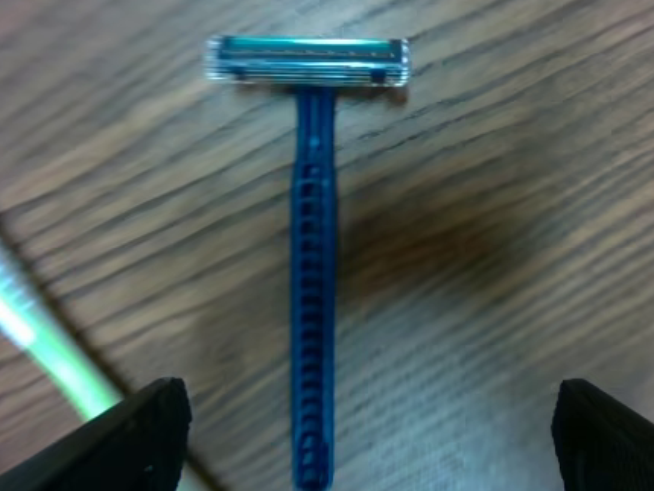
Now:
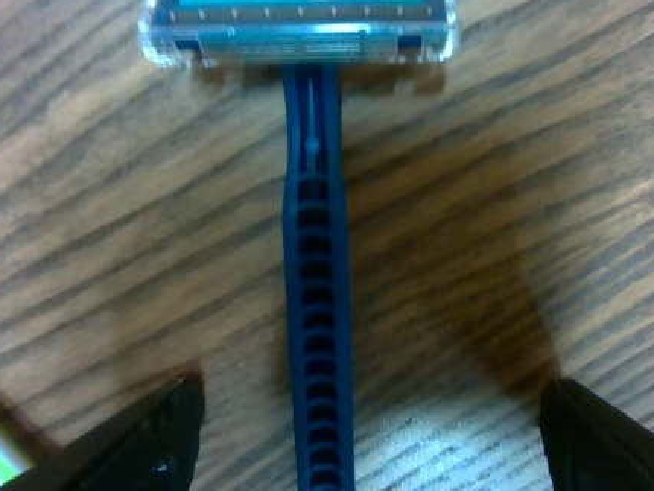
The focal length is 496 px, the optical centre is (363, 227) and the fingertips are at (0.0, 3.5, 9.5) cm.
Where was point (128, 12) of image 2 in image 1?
[193, 48]
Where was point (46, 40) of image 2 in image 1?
[135, 64]
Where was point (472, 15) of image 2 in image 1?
[426, 58]
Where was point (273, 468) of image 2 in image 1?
[273, 385]
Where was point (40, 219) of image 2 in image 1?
[117, 189]
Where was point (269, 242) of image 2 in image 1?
[281, 211]
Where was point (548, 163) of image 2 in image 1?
[477, 162]
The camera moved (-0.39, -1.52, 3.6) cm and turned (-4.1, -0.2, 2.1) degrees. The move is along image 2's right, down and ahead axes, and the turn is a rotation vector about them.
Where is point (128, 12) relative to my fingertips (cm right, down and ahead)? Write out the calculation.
Match in image 1: (193, 48)
Lens distortion: small
With the camera's turn undone = (193, 48) rotated by (4.1, 0.2, -2.1) degrees = (183, 14)
Parallax in x = 183 - 128 = 55 px
Pixels from centre = 183 - 363 = -180 px
Depth = (focal length * move right - pixels from centre * move ahead) / parallax = (496 * (-0.39) - (-180) * 3.6) / 55 = (-193.44 - (-648)) / 55 = 454.56 / 55 = 8.3 cm
Right of the camera = (x - centre x) * depth / focal length = (128 - 363) * 8.3 / 496 = -3.9 cm
Down from the camera = (y - centre y) * depth / focal length = (12 - 227) * 8.3 / 496 = -3.6 cm
Offset = (right, down, depth) - fingertips = (-3.9, -3.6, 8.3) - (0.0, 3.5, 9.5) = (-3.9, -7.1, -1.2) cm
Between the fingers? no
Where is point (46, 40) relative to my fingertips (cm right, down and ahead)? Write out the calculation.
Match in image 1: (135, 64)
Lens distortion: small
With the camera's turn undone = (135, 64) rotated by (4.1, 0.2, -2.1) degrees = (125, 33)
Parallax in x = 125 - 46 = 79 px
Pixels from centre = 125 - 363 = -238 px
Depth = (focal length * move right - pixels from centre * move ahead) / parallax = (496 * (-0.39) - (-238) * 3.6) / 79 = (-193.44 - (-856.8)) / 79 = 663.36 / 79 = 8.4 cm
Right of the camera = (x - centre x) * depth / focal length = (46 - 363) * 8.4 / 496 = -5.4 cm
Down from the camera = (y - centre y) * depth / focal length = (40 - 227) * 8.4 / 496 = -3.2 cm
Offset = (right, down, depth) - fingertips = (-5.4, -3.2, 8.4) - (0.0, 3.5, 9.5) = (-5.4, -6.7, -1.1) cm
Between the fingers? no
